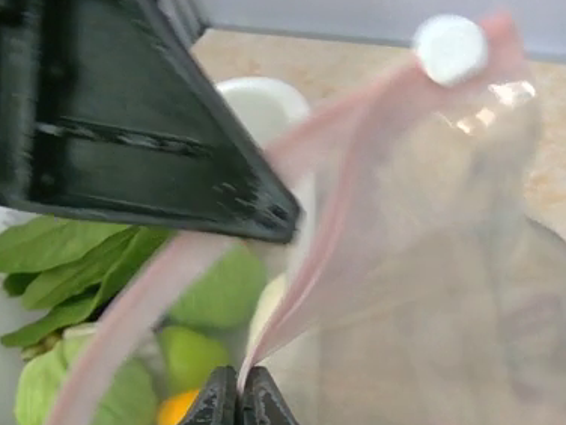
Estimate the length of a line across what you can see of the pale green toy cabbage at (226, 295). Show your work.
True span: about 7.8 cm
Opposite edges: (196, 326), (261, 261)
Span in pixels = sqrt((261 - 196)^2 + (326 - 261)^2) = 92 px
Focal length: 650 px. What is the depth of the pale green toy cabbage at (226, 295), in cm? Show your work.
Depth = focal length * true span / span in pixels = 650 * 7.8 / 92 = 55.1 cm
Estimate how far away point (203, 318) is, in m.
0.537
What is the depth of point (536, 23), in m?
0.666
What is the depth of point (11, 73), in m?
0.169
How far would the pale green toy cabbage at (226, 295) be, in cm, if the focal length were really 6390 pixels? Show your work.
Depth = focal length * true span / span in pixels = 6390 * 7.8 / 92 = 541.8 cm
